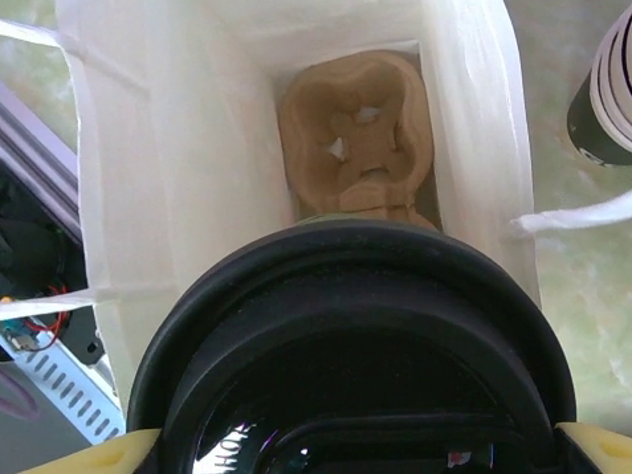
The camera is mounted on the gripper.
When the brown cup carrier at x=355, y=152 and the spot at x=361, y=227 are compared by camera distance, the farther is the brown cup carrier at x=355, y=152.
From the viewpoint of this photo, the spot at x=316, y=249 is 8.7cm away.
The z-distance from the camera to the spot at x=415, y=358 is 8.0cm.
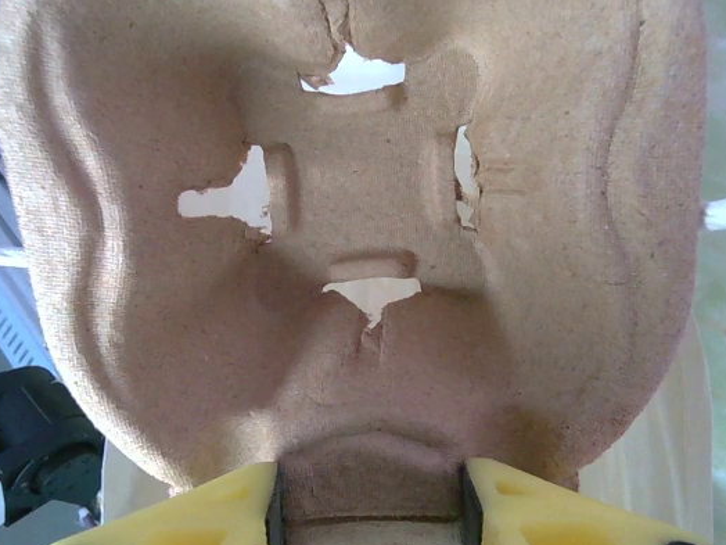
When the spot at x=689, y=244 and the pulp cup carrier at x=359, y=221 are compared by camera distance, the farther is the pulp cup carrier at x=359, y=221.
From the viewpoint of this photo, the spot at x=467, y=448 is 9.0cm away.
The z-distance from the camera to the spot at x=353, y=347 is 10.4cm.
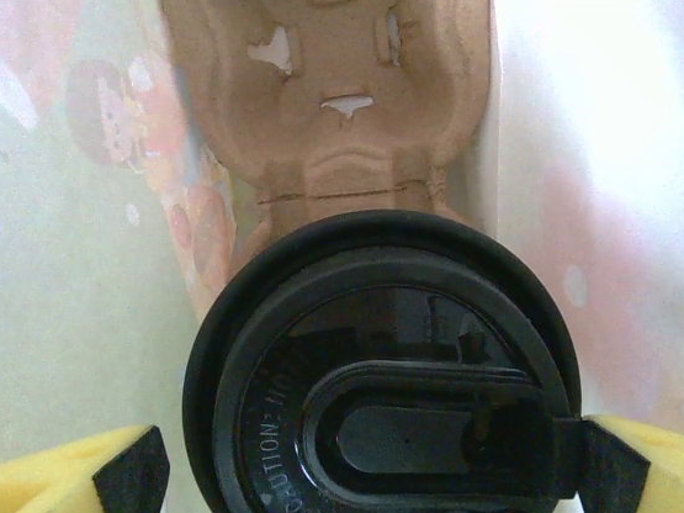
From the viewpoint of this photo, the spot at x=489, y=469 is 9.5cm away.
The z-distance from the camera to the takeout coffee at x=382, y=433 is 9.4cm.
